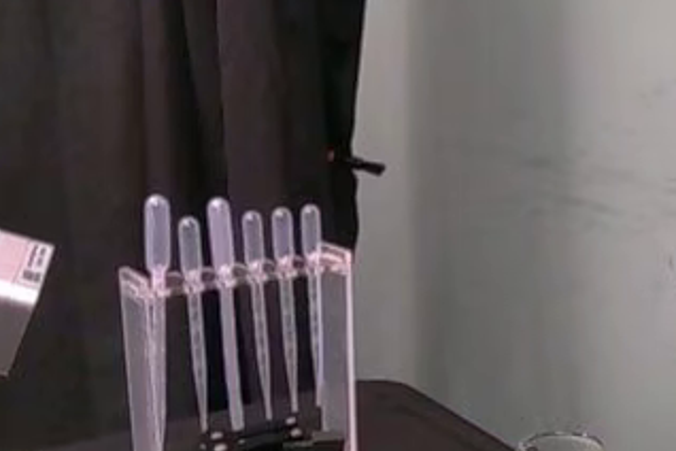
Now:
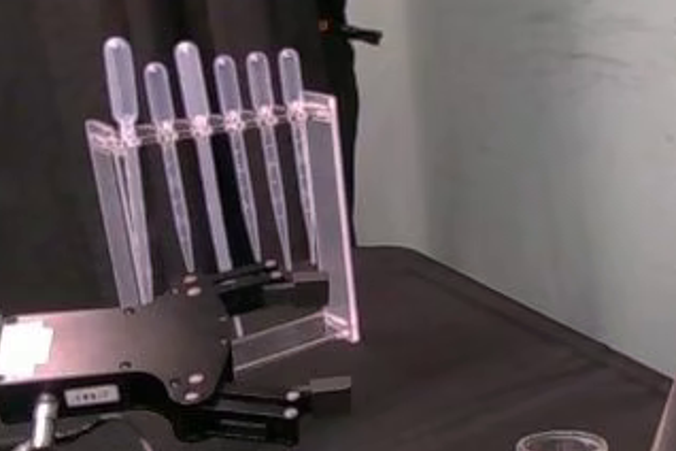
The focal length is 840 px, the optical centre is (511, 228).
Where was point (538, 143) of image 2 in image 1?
[531, 280]
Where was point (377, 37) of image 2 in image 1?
[380, 169]
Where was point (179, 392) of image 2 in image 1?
out of view
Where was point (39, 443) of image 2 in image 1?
out of view
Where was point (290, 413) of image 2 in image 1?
out of view
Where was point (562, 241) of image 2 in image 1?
[550, 376]
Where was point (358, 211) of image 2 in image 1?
hidden
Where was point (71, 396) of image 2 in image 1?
out of view
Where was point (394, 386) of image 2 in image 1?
out of view
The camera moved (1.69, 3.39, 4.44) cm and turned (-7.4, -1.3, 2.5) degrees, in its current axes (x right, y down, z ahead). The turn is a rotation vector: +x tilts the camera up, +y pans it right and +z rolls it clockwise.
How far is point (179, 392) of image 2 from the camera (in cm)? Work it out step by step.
Match in image 1: out of view, so can't triangulate
Estimated depth ≈ 36.2 cm
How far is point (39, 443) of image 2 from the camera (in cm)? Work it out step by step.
Match in image 1: out of view, so can't triangulate
Estimated depth ≈ 34.0 cm
